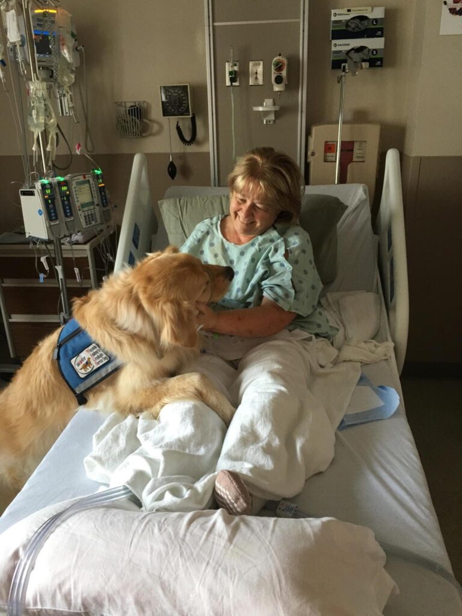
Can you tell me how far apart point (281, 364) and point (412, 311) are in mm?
1630

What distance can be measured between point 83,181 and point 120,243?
54 centimetres

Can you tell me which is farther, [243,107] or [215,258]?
[243,107]

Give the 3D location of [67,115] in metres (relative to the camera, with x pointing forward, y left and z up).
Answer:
(2.88, 0.98, 1.15)

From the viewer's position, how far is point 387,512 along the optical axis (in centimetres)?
112

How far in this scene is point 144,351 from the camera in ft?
4.84

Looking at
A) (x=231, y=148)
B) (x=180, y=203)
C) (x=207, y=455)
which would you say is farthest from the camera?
(x=231, y=148)

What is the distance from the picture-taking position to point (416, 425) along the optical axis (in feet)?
8.16

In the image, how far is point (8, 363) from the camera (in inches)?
120

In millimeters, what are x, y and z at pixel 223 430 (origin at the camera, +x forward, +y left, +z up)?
(1327, 21, -337)

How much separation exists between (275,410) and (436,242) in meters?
1.83

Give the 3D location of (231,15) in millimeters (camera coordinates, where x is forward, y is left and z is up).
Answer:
(2471, -2, 1499)

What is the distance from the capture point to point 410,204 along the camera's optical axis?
2609mm

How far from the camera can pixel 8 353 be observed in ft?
10.6

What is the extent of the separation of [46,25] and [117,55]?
55 centimetres

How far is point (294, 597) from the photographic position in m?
0.76

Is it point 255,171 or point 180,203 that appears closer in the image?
point 255,171

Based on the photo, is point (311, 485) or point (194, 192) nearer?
point (311, 485)

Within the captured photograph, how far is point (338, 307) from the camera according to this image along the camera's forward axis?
2.06 m

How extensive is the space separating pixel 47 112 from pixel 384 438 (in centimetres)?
215

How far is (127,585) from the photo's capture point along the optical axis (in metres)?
0.81

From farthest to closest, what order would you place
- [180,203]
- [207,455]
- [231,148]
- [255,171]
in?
[231,148] > [180,203] > [255,171] > [207,455]

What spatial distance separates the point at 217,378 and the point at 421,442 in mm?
1339
